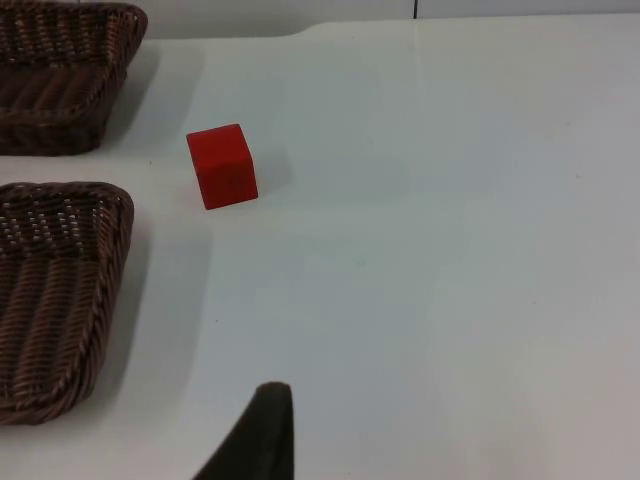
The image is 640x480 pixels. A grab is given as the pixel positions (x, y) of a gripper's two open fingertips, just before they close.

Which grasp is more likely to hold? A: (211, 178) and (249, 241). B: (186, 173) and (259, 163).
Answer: B

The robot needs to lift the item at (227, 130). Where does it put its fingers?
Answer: [[184, 180], [261, 162]]

